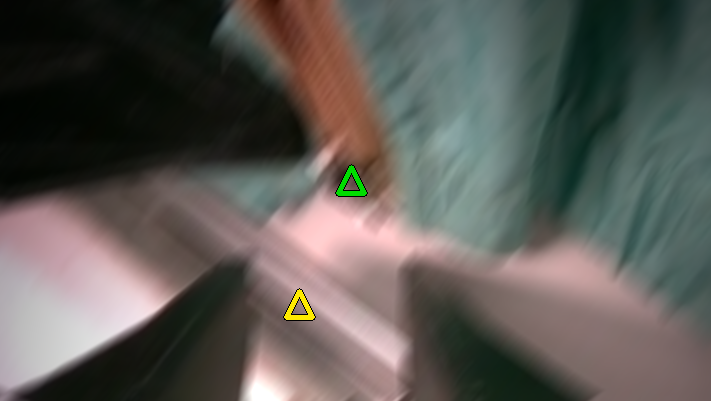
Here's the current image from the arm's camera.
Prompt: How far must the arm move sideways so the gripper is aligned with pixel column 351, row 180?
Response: Right: 0.005 m

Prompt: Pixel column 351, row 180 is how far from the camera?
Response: 0.133 m

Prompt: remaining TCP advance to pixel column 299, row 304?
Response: 0.008 m

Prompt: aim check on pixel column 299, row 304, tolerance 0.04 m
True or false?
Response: True

